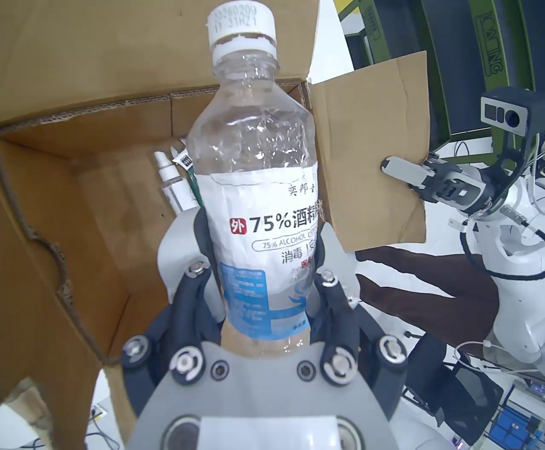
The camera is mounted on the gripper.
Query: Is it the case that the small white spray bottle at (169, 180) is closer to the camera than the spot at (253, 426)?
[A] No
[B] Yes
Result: [A]
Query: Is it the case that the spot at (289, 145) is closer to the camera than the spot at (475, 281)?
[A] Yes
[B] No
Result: [A]
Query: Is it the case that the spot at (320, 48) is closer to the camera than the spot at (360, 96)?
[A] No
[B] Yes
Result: [A]
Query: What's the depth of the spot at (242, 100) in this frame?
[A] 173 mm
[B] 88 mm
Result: [B]
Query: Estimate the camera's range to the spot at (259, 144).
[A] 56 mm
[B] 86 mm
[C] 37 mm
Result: [B]
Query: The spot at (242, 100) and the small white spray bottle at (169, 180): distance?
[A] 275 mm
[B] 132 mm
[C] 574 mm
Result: [A]
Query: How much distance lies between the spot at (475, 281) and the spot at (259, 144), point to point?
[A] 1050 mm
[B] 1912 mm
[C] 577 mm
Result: [A]
